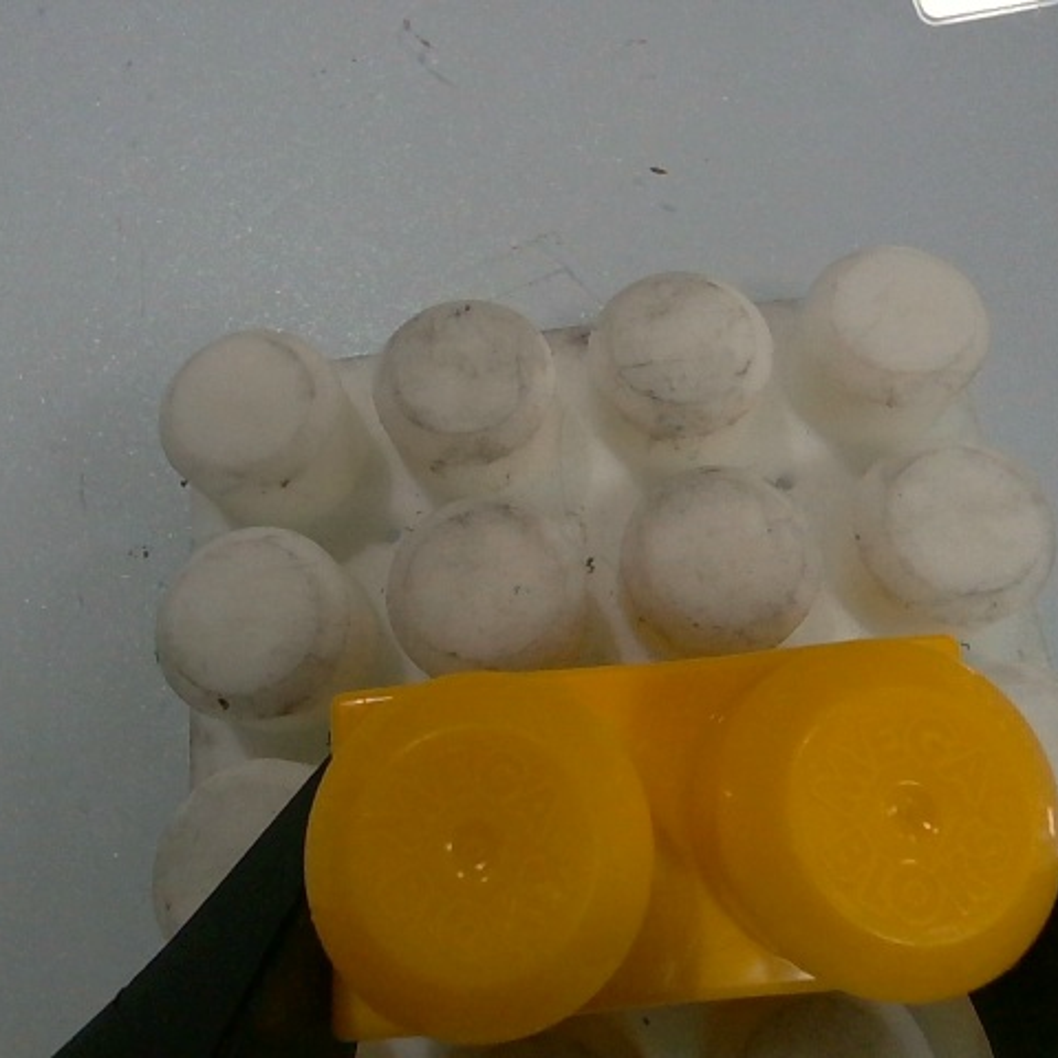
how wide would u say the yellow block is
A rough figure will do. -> 1 inch
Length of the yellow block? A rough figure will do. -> 2 inches
